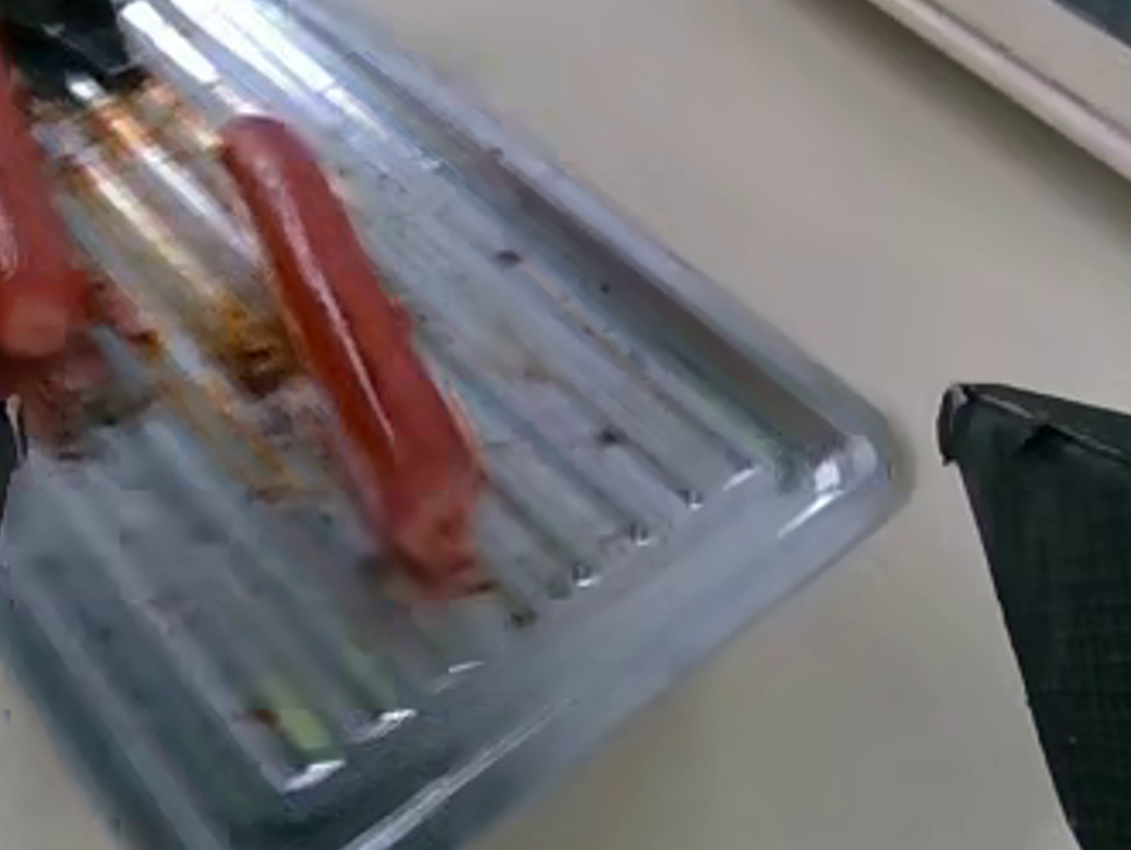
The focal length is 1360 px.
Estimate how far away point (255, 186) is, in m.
0.277
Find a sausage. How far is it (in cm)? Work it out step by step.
Location: (406, 443)
Edges: (306, 369), (407, 318)
Size in pixels = sqrt((407 - 306)^2 + (369 - 318)^2) = 113 px
Actual size ≈ 2.1 cm
Depth = focal length * actual size / size in pixels = 1360 * 2.1 / 113 = 25.3 cm
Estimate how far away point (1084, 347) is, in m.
0.321
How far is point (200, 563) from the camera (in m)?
0.235
